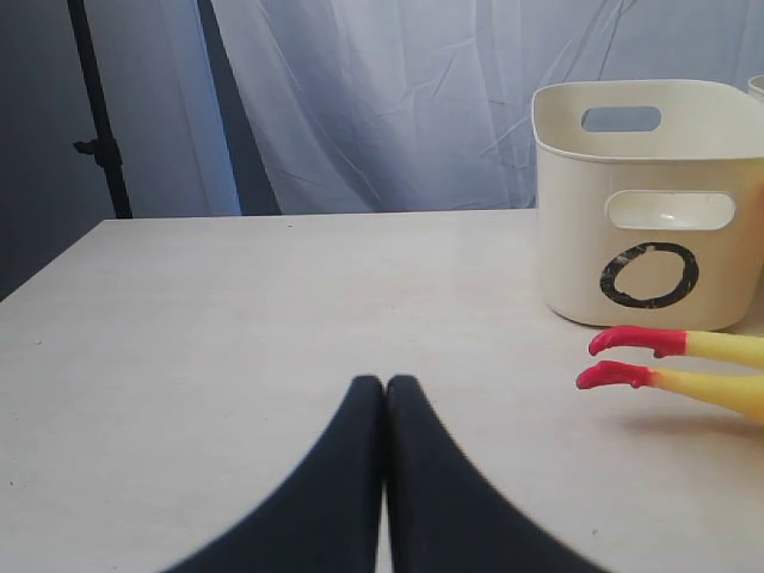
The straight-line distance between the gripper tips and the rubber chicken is 31.3 cm.
